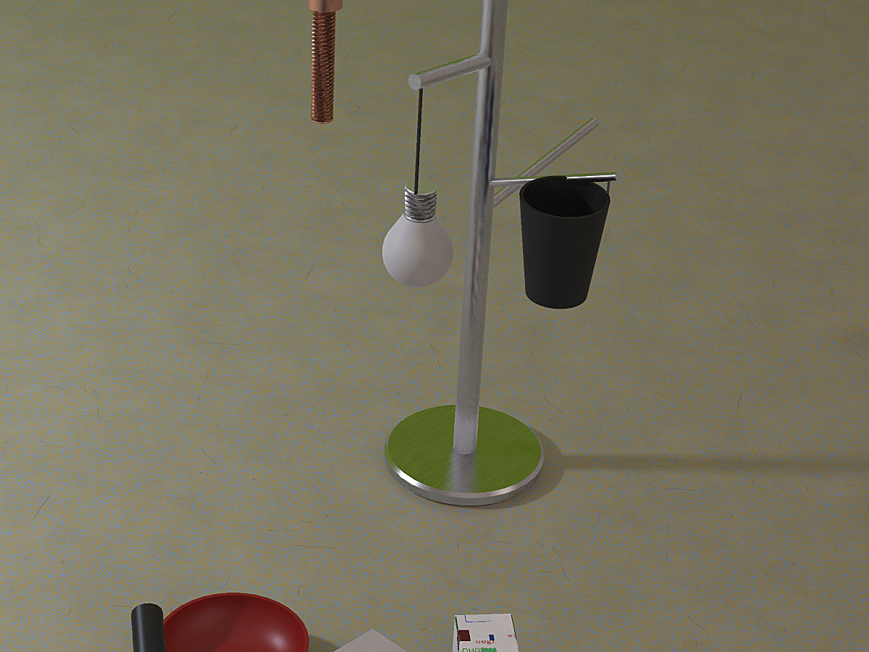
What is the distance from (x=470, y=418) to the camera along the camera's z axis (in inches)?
72.68

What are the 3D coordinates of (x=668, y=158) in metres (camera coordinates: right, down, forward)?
(0.262, -0.188, 2.400)

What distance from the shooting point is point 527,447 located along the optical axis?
1.879 meters

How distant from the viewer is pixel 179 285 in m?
2.112

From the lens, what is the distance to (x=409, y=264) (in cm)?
168.4

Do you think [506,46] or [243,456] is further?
[506,46]

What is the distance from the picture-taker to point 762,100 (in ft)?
8.335

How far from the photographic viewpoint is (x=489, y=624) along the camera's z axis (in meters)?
1.632

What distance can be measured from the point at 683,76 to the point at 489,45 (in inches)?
37.99

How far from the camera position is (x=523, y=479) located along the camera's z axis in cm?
183.8

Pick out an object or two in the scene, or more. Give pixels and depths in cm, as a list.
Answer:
- bulb [418,240]: 168.1 cm
- bolt [323,58]: 181.3 cm

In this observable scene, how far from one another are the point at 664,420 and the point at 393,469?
10.60 inches

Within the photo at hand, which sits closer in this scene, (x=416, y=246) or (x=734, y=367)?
(x=416, y=246)

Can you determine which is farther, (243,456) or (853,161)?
(853,161)

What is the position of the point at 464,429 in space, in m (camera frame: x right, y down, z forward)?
(0.026, 0.090, 1.852)

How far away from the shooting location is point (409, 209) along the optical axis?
66.21 inches

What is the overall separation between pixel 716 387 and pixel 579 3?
89.9 centimetres

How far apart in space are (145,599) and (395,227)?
1.169 ft
